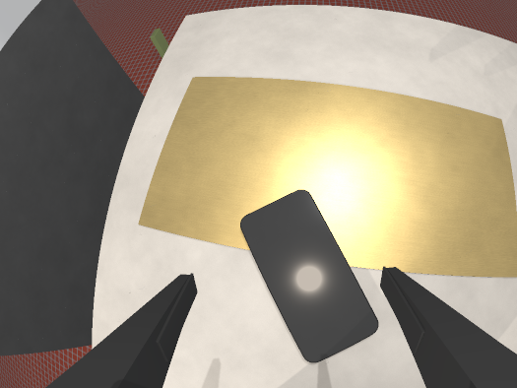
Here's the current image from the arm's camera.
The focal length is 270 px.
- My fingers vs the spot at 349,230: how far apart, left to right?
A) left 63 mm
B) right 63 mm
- B
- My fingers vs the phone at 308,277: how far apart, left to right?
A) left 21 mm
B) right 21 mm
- B
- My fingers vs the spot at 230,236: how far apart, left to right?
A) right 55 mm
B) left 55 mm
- B
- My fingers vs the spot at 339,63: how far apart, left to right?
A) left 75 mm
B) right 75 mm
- B
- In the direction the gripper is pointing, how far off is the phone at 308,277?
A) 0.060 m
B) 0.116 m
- B
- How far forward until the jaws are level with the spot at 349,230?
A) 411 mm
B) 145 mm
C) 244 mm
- B
